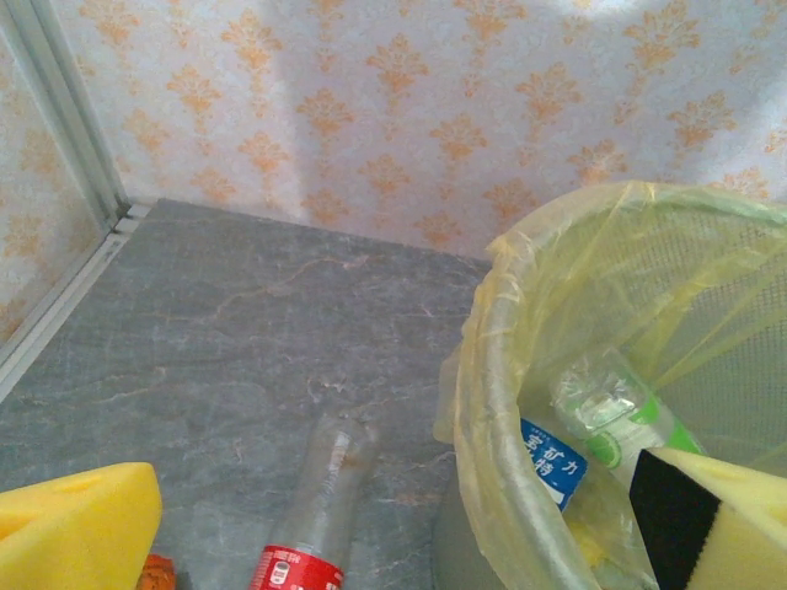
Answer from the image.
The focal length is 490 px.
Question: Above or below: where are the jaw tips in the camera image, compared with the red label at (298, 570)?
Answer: Above

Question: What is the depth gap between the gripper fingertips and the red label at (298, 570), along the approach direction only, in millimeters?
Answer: 139 mm

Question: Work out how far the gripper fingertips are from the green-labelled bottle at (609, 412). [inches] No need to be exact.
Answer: 11 in

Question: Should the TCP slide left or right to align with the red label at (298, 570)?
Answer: Left

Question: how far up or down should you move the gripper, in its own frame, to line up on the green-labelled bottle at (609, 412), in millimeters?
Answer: 134 mm down

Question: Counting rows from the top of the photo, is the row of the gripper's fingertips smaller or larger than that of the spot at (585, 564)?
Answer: Smaller

